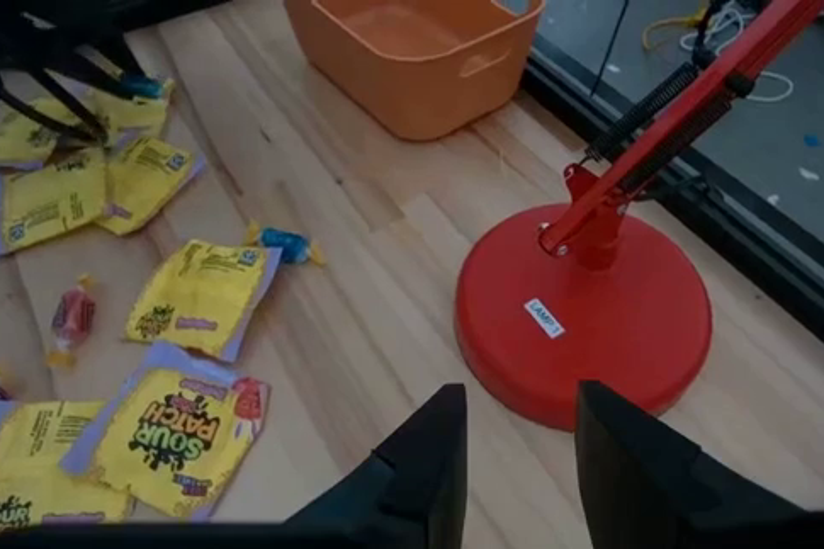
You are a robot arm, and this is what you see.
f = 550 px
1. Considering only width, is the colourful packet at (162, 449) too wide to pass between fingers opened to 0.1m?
no
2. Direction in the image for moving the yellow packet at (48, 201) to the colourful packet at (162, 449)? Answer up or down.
down
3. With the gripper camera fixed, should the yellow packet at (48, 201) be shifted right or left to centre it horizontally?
right
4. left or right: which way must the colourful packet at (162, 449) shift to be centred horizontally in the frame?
right
